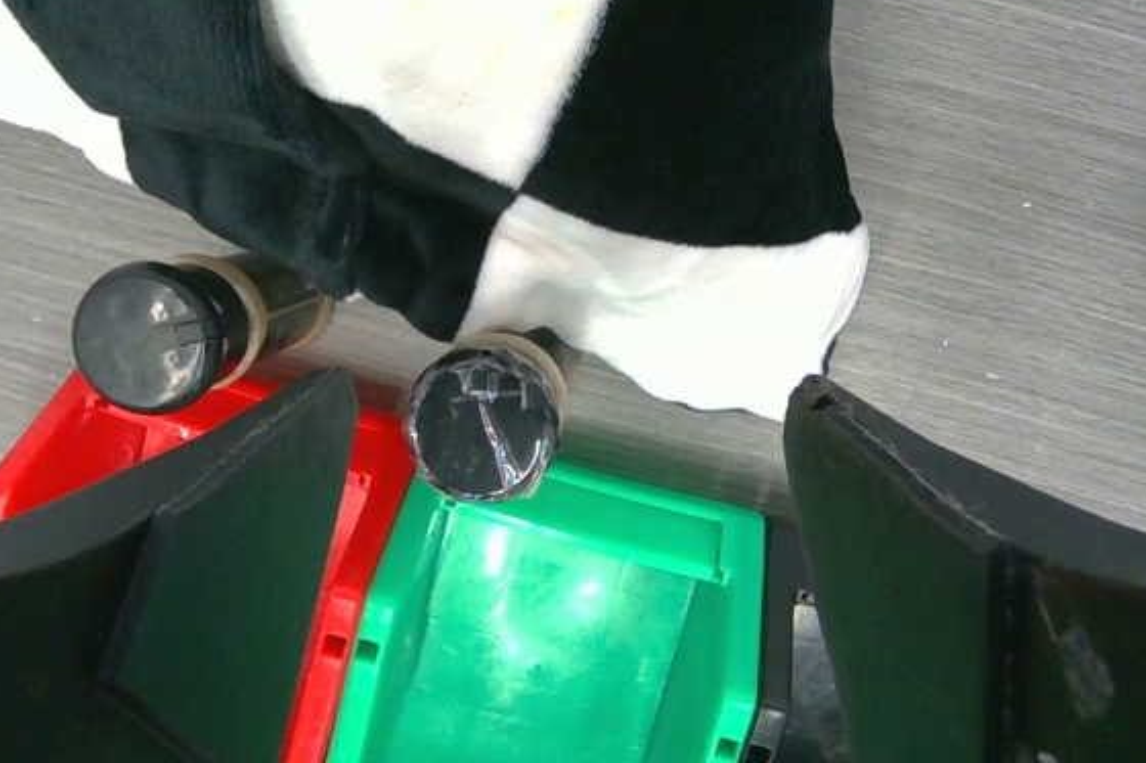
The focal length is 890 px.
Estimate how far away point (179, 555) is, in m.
0.087
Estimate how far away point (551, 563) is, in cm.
33.9
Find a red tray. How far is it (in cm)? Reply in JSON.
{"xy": [86, 440], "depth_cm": 29.7}
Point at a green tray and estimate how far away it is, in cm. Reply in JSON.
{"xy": [555, 645], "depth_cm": 34.3}
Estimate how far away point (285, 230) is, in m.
0.245
